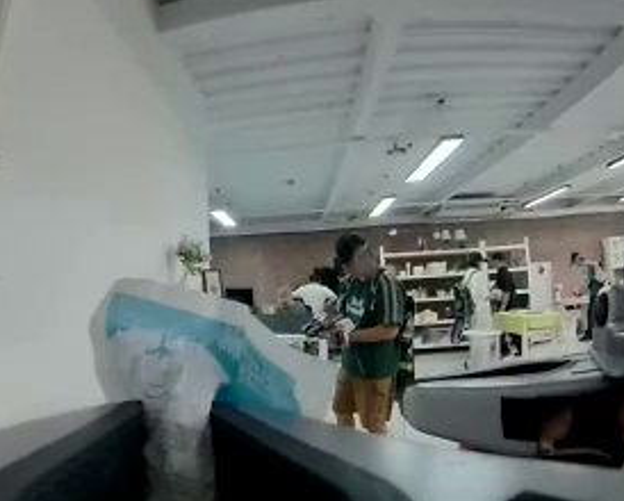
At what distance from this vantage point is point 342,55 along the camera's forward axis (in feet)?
7.584

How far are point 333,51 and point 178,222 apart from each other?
1584 mm

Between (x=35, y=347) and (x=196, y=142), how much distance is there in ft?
6.116

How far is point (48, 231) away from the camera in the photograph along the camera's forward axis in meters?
0.658

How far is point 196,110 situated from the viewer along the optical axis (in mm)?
2221

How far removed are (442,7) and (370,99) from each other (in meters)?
0.989

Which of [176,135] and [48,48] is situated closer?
[48,48]

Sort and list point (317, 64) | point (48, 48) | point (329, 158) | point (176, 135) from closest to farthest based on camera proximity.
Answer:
point (48, 48) → point (176, 135) → point (317, 64) → point (329, 158)

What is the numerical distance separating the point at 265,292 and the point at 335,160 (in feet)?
7.078

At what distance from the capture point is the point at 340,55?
231.8 cm

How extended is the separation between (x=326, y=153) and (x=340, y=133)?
0.473 m

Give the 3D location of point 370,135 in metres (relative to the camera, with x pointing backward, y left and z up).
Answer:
(-3.528, -0.614, 1.128)

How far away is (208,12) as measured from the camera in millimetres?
1498

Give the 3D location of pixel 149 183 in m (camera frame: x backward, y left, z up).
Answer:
(-1.318, 0.665, 0.289)

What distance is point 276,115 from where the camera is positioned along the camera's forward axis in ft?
9.963

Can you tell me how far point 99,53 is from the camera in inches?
35.28

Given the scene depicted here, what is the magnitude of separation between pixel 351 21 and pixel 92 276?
6.784 ft

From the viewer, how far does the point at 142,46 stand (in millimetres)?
1271

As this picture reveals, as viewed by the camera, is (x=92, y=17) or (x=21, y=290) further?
(x=92, y=17)

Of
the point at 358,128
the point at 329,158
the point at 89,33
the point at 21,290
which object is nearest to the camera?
the point at 21,290

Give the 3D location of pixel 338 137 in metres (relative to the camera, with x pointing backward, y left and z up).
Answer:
(-3.670, -0.310, 1.166)

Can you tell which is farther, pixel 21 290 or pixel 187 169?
pixel 187 169

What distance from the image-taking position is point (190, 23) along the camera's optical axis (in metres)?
1.493
